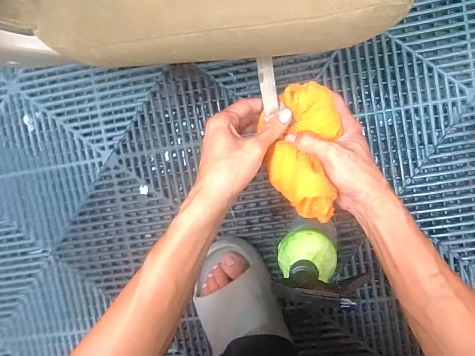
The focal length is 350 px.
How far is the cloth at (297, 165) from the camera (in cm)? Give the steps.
Edge pixels: (312, 81), (301, 217)
Real span: about 15.0 cm
Apparent span = sqrt((312 - 301)^2 + (217 - 81)^2) = 136 px
Depth = focal length * real span / apparent span = 350 * 15.0 / 136 = 38.6 cm
